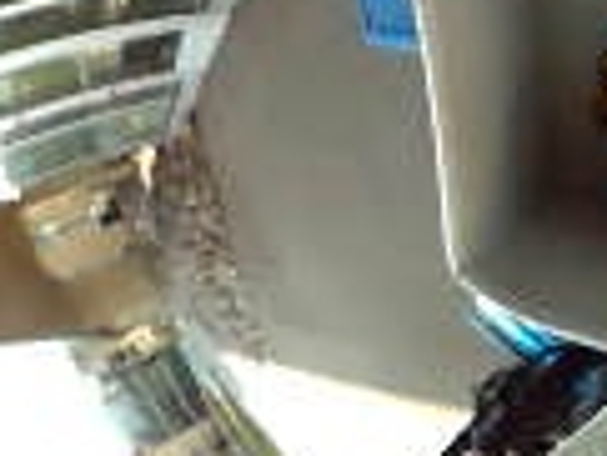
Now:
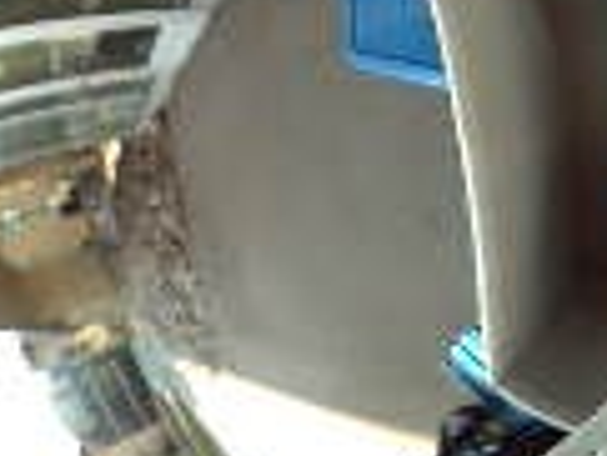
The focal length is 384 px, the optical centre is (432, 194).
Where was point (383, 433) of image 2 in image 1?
[421, 406]
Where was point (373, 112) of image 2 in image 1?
[396, 94]
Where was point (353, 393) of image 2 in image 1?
[395, 373]
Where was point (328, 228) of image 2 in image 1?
[361, 211]
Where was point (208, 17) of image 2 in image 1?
[228, 18]
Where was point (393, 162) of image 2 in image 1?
[420, 141]
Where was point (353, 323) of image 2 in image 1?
[391, 303]
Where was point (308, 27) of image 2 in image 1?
[326, 17]
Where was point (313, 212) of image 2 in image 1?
[346, 198]
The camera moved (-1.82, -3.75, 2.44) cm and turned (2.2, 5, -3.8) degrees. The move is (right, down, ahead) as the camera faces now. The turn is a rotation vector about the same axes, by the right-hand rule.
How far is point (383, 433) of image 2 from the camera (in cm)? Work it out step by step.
Match in image 1: (421, 406)
Lens distortion: too large to triangulate
Depth by eye ≈ 224.4 cm
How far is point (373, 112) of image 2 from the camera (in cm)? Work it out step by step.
Match in image 1: (396, 94)
Lens distortion: small
Without the rotation = (396, 94) rotated by (-2.2, -5, 3.8) degrees = (369, 105)
Parallax in y = 105 - 112 = -7 px, too small to triangulate
Depth by eye ≈ 156.1 cm
